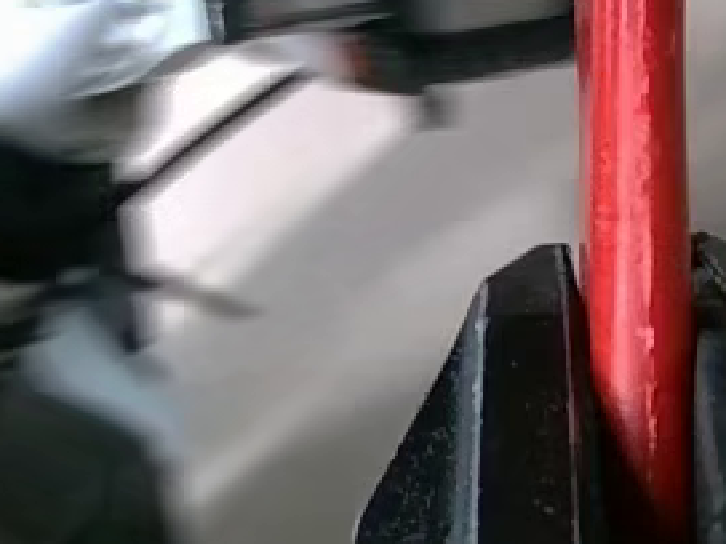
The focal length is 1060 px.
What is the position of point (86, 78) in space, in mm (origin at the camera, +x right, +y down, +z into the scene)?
(-59, -42, 235)

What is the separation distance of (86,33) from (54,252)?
0.220 ft

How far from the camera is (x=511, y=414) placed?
6.8 centimetres

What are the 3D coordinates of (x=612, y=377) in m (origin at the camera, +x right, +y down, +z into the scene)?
(0.017, 0.007, 0.070)

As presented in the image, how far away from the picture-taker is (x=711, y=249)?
0.084 m

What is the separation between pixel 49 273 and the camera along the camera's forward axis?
10.83 inches

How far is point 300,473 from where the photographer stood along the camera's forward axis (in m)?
0.302

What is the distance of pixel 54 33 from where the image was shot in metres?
0.226

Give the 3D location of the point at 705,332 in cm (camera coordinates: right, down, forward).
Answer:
(2.5, 0.4, 7.4)

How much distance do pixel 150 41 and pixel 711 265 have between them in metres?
0.167

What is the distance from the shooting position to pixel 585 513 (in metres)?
0.062

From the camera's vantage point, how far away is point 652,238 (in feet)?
0.222

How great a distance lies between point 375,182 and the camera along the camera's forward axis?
0.375 meters

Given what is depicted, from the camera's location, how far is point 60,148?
0.835ft
